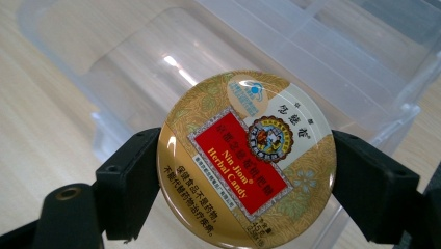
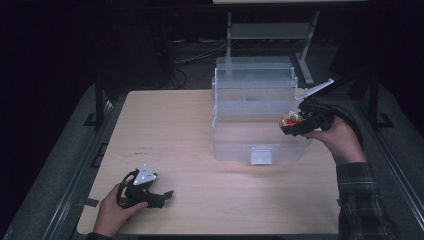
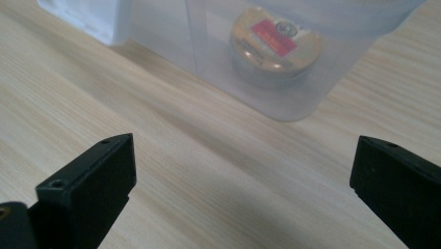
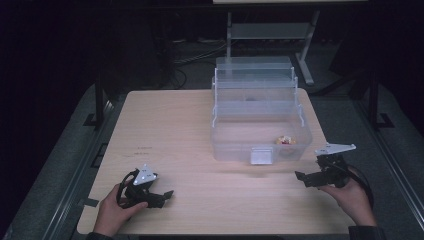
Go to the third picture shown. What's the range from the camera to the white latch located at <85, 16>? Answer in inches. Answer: 5.4 in.
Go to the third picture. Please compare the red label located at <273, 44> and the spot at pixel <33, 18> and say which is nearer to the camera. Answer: The red label located at <273, 44>.
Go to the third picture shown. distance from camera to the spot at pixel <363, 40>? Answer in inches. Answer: 8.1 in.
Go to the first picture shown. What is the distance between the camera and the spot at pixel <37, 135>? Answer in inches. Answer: 10.4 in.
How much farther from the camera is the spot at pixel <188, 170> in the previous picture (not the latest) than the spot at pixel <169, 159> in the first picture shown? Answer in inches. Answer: 3.2 in.
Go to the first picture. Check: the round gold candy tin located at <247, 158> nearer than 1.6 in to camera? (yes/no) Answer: No.
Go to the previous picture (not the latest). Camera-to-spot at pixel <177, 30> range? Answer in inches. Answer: 8.2 in.
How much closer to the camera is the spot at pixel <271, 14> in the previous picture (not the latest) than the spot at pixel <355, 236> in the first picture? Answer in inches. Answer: 2.5 in.
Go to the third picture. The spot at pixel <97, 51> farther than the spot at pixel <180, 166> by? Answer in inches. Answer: 1.6 in.
